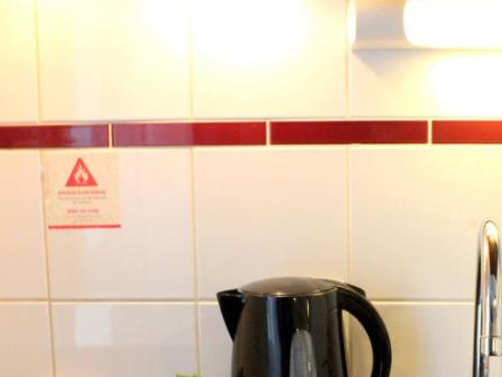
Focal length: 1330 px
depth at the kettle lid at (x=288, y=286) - 1.5 m
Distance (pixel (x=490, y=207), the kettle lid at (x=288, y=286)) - 0.3 m
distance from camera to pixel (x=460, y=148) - 1.6 m
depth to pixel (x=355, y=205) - 1.6 m
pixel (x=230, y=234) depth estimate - 1.6 m
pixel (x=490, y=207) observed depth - 1.6 m
